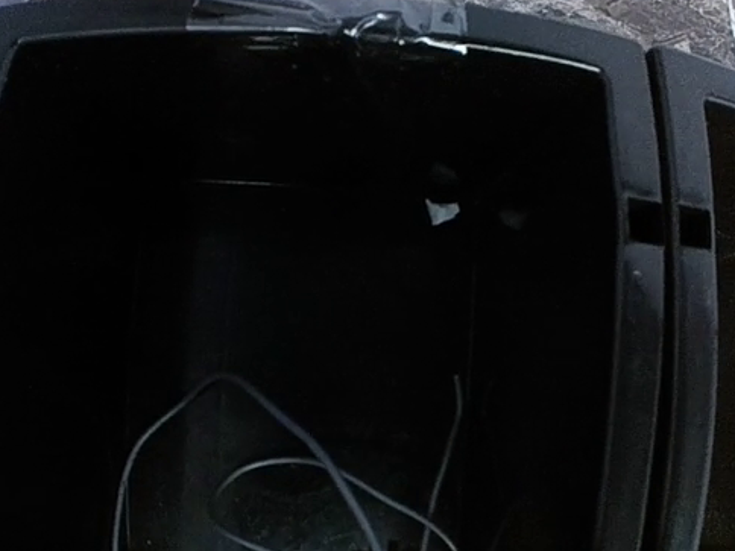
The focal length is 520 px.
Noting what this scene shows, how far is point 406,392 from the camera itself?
0.142 m

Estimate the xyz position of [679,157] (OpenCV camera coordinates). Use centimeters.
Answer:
(5.1, -2.0, 7.4)

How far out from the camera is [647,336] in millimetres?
70

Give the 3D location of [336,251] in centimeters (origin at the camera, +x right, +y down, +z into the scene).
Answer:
(-0.9, -0.7, 14.6)

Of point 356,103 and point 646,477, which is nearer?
point 646,477

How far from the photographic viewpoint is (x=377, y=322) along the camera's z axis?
144mm

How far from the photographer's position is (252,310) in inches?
5.60

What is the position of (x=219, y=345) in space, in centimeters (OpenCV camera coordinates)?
(-4.1, 1.9, 14.0)

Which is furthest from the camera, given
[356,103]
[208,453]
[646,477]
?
[208,453]

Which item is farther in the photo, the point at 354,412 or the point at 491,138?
the point at 354,412

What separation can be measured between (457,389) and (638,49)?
100mm

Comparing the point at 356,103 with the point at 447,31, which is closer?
the point at 447,31

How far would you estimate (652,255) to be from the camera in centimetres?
7.1

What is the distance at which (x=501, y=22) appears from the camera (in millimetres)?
76

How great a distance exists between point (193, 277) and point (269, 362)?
3.2 cm

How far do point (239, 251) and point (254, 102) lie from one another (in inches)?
2.25

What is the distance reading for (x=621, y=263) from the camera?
71 mm

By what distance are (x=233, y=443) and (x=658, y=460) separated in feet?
0.358

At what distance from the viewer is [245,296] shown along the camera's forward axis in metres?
0.143

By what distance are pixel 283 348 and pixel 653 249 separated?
0.327ft

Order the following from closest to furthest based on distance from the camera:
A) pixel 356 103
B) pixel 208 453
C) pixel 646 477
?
pixel 646 477
pixel 356 103
pixel 208 453

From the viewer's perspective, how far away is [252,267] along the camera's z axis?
144 millimetres

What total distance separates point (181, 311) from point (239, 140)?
0.176 feet
